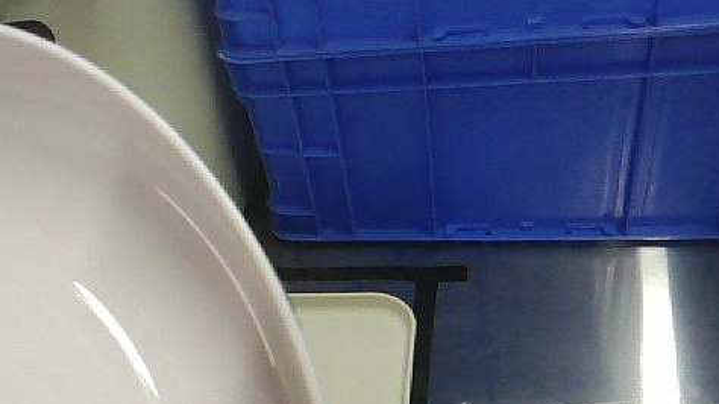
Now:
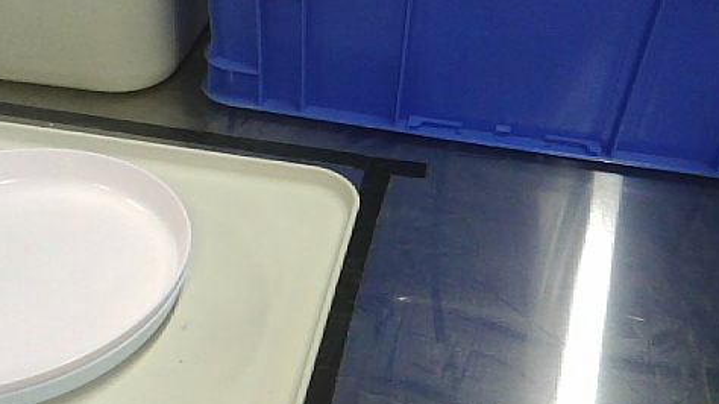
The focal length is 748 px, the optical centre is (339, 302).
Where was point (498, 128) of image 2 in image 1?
[522, 224]
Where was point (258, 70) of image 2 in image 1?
[313, 210]
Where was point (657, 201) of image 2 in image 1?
[672, 268]
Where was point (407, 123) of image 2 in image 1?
[444, 232]
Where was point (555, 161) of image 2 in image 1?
[578, 245]
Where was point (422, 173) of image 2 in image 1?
[464, 276]
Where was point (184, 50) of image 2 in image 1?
[246, 200]
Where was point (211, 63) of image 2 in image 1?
[273, 210]
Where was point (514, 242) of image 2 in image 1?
[551, 332]
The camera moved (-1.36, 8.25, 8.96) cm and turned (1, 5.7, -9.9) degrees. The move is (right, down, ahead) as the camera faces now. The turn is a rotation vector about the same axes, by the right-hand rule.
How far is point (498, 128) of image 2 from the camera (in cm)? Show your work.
Match in image 1: (522, 224)
Lens distortion: small
With the camera's turn undone = (522, 224) rotated by (-1, -5.7, 9.9) degrees = (454, 264)
Disparity in y = 264 - 128 = 136 px
Pixels from centre = 264 - 302 = -38 px
Depth = (focal length × move down - pixels from centre × move ahead) / disparity = (748 × 8.25 - (-38) × 8.96) / 136 = (6171 - (-340.48)) / 136 = 6511.48 / 136 = 47.9 cm
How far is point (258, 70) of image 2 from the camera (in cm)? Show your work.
Match in image 1: (313, 210)
Lens distortion: small
With the camera's turn undone = (313, 210) rotated by (-1, -5.7, 9.9) degrees = (254, 213)
Disparity in y = 213 - 70 = 143 px
Pixels from centre = 213 - 302 = -89 px
Depth = (focal length × move down - pixels from centre × move ahead) / disparity = (748 × 8.25 - (-89) × 8.96) / 143 = (6171 - (-797.44)) / 143 = 6968.44 / 143 = 48.7 cm
